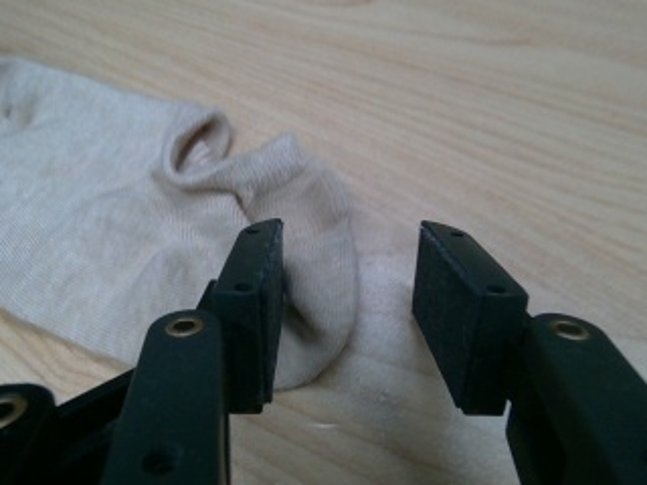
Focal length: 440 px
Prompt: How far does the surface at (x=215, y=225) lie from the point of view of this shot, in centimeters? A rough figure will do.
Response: 11 cm from the camera.

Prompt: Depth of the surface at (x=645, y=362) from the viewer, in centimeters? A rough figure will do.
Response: Approximately 10 cm.

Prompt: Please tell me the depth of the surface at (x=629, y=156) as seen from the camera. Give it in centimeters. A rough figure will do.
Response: 13 cm or so.

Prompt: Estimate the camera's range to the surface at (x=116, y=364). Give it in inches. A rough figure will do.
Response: Around 4 in.

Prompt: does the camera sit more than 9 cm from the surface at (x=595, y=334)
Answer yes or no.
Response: No.

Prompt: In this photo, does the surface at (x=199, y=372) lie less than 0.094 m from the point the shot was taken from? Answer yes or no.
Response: Yes.

